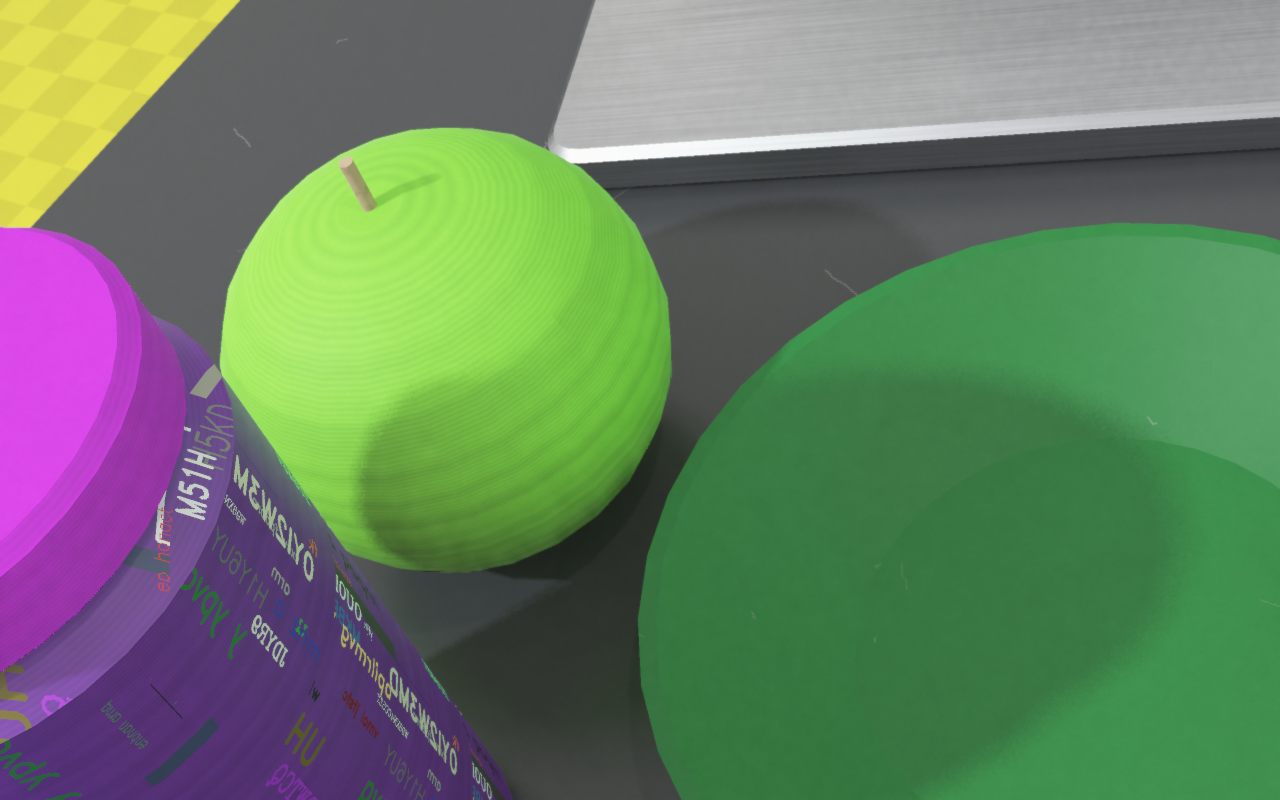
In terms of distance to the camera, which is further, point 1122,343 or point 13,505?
point 1122,343

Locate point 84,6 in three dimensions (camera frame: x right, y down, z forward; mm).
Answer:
(-556, -394, 1823)

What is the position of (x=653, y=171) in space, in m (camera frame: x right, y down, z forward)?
(0.003, -0.049, 0.390)

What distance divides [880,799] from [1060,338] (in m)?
0.090

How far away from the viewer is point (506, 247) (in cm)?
29.4

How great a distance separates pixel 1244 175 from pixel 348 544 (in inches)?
7.22

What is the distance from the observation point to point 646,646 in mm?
290

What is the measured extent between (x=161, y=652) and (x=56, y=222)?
267mm

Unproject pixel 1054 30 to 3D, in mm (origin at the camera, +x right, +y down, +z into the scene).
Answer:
(85, -76, 373)

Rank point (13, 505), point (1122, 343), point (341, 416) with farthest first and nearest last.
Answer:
1. point (1122, 343)
2. point (341, 416)
3. point (13, 505)

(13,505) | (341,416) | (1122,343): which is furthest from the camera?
(1122,343)

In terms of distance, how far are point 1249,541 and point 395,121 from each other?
229 millimetres

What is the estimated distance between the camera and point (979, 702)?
29.1 centimetres

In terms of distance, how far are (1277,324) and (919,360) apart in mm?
60

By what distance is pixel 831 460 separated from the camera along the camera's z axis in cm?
31.8

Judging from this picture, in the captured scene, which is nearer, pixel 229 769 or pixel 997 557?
pixel 229 769

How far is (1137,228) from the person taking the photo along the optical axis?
12.47 inches

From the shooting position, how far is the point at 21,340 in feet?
0.693

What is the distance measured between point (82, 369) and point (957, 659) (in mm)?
154

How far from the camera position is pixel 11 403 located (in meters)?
0.205

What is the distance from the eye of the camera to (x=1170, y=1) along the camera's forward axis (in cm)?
36.9

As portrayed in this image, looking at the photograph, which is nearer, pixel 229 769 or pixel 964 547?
pixel 229 769

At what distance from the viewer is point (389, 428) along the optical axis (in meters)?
0.291
